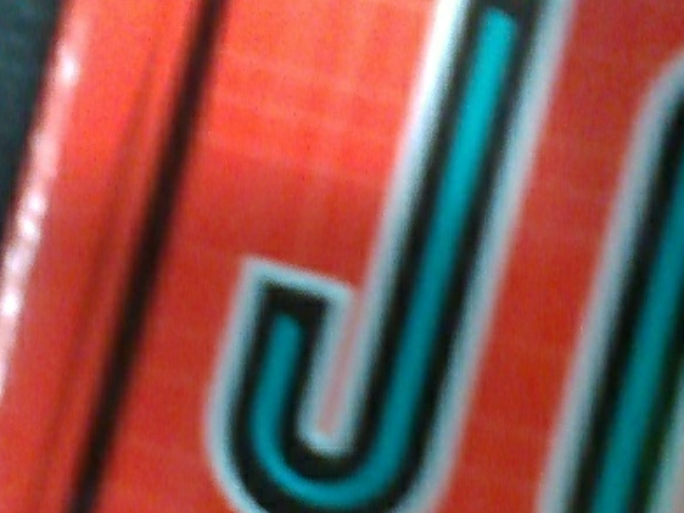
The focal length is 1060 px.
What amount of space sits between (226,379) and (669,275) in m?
0.023

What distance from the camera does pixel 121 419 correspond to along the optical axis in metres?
0.055

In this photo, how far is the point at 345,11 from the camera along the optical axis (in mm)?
56

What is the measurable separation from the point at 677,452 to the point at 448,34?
2.4 cm

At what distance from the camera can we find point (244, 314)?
0.179 ft

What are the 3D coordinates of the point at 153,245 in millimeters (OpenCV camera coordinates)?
(-10, -1, 55)

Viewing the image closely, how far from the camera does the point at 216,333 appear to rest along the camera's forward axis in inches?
2.15

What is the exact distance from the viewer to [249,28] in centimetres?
5.6

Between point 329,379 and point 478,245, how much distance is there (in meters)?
0.010

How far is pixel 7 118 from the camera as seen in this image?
65mm

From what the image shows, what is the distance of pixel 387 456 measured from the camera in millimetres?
53

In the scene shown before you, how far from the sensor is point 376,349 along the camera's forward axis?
54 millimetres

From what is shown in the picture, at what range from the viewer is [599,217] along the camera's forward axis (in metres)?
0.054

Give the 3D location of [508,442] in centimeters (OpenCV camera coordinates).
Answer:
(0.8, 0.9, 5.3)

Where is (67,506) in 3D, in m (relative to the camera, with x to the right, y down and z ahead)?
(-0.014, 0.013, 0.054)
